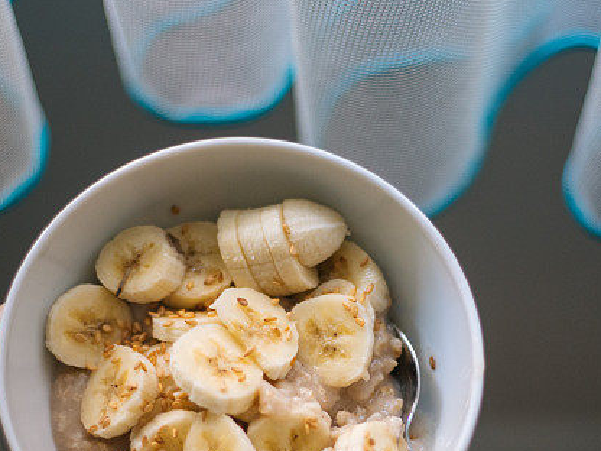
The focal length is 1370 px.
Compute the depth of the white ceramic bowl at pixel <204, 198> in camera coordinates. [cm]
44.7
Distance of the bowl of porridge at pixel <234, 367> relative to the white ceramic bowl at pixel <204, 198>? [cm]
6.3
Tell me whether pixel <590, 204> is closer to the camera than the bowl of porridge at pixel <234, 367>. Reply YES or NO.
NO
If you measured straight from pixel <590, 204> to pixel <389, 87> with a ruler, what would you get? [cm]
9.4
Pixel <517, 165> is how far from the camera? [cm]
57.3
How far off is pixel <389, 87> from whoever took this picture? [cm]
46.1
